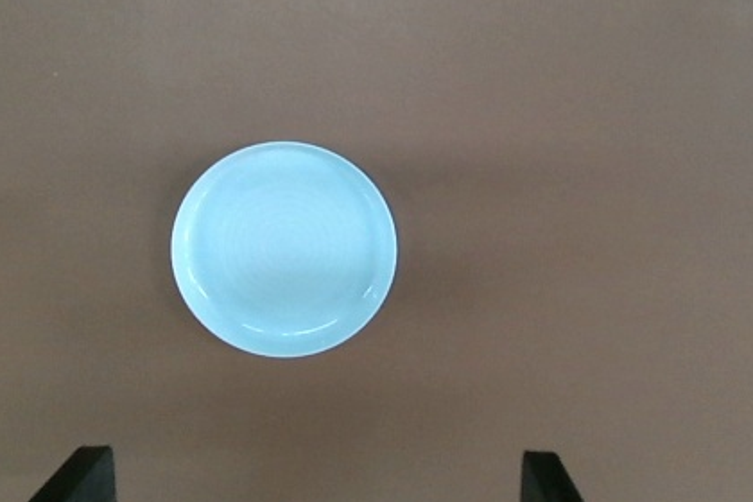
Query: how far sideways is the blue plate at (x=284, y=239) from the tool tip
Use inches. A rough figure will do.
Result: left 2
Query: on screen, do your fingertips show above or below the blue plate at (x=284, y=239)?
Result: below
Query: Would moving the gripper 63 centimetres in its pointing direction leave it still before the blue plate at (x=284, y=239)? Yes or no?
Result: no
